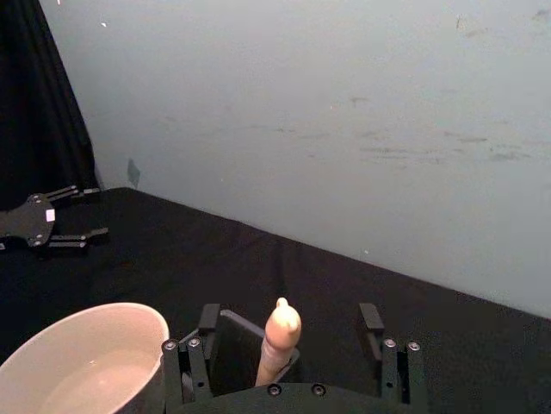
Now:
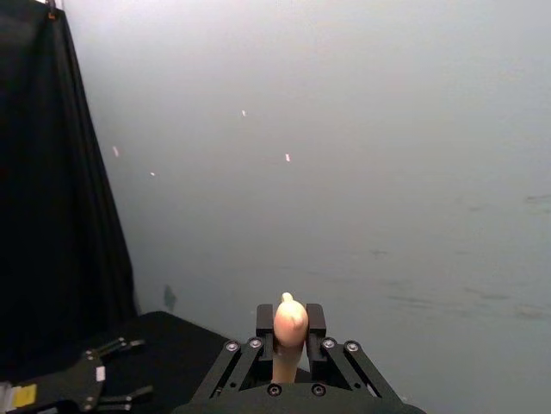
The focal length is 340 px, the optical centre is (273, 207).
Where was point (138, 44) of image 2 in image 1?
out of view
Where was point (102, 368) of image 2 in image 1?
[51, 211]
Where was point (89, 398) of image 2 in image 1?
[39, 236]
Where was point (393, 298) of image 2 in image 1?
[366, 151]
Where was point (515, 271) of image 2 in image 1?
[500, 108]
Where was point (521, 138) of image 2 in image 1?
out of view
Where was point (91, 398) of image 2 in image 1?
[41, 235]
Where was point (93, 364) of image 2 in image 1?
[42, 207]
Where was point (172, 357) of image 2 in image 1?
[137, 224]
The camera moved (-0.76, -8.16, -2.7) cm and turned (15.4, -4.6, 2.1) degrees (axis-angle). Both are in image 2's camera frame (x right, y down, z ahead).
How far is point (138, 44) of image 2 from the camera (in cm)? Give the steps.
Same point in image 1: out of view, so can't triangulate
Depth by eye ≈ 74.0 cm
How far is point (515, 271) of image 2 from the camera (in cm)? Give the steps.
Same point in image 1: (500, 108)
Lens distortion: small
Corrected for the turn = (500, 108) rotated by (-15.4, 4.6, -2.1) degrees = (528, 190)
Parallax in y = 190 - 271 = -81 px
Pixels from centre = 190 - 207 = -17 px
Depth = (focal length * move down - pixels from centre * move ahead) / parallax = (340 * (-8.16) - (-17) * (-2.7)) / (-81) = (-2774.4 - 45.9) / (-81) = -2820.3 / (-81) = 34.8 cm
